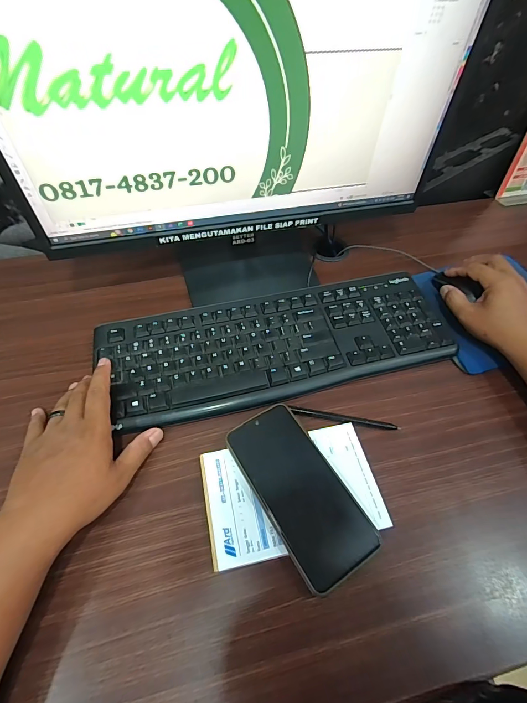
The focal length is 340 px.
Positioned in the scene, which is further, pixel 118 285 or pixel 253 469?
pixel 118 285

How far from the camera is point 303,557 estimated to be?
0.300 metres

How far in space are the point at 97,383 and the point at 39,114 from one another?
0.828ft

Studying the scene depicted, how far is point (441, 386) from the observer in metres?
0.419

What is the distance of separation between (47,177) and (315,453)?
39.4cm

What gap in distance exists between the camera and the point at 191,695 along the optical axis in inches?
10.12

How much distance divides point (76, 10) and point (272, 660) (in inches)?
20.88

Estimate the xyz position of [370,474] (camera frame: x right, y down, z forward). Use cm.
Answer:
(10.9, 12.5, 34.9)

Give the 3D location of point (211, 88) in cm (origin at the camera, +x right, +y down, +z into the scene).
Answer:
(-5.0, -25.2, 32.9)

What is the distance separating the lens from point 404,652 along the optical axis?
276mm

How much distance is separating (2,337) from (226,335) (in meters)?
0.303

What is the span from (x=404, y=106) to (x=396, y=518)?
445 mm

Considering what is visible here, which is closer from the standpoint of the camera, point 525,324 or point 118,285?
point 525,324

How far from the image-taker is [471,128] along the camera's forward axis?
56.9 centimetres

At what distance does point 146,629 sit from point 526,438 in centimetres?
42.1

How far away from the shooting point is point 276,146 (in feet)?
1.274

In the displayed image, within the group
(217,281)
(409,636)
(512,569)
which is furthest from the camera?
(217,281)

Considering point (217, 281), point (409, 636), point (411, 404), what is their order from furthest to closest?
point (217, 281) → point (411, 404) → point (409, 636)

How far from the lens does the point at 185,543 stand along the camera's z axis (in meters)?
0.315

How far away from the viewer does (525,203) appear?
0.660m

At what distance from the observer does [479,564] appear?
1.024 feet

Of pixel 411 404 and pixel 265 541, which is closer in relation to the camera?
pixel 265 541

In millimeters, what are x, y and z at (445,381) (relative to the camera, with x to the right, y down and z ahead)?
(224, 37, 424)
